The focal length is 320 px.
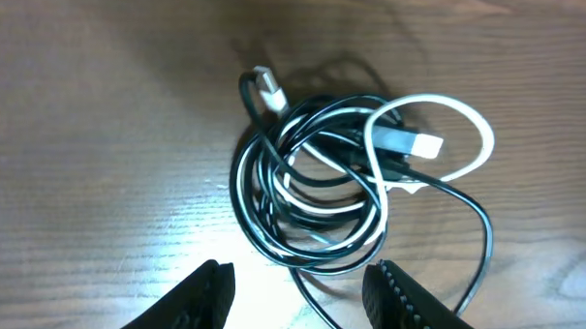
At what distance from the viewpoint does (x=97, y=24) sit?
0.164 meters

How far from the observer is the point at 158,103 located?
0.576 ft

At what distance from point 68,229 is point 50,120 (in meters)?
0.061

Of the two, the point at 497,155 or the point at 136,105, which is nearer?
the point at 136,105

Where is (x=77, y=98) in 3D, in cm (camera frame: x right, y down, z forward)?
(-11.4, -3.5, 16.8)

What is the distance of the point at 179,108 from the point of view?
0.585 feet

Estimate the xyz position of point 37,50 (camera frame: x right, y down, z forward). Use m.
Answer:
(-0.129, -0.058, 0.161)

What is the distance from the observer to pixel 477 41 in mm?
204

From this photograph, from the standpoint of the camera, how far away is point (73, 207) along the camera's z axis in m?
0.177

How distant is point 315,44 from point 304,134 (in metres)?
0.055

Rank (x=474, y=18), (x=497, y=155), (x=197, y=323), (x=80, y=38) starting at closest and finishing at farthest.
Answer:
(x=197, y=323) → (x=80, y=38) → (x=474, y=18) → (x=497, y=155)

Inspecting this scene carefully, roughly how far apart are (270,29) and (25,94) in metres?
0.132

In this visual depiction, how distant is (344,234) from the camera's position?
0.210m

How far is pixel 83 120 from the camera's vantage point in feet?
0.559

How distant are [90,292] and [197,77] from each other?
0.142m

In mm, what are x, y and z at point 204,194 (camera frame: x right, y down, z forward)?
(-53, 18, 189)

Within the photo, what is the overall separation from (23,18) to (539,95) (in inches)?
12.45

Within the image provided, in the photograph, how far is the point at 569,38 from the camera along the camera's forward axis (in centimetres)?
21.6

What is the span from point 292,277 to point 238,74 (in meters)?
0.133

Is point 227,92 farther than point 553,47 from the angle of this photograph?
No

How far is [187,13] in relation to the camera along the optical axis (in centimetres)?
17.0

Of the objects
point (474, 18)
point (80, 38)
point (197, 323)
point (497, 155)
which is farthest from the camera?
point (497, 155)

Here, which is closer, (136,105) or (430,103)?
(136,105)
